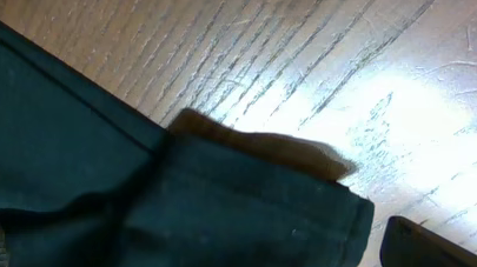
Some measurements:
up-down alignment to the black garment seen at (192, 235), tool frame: 0.046 metres down
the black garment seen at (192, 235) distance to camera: 0.165 metres
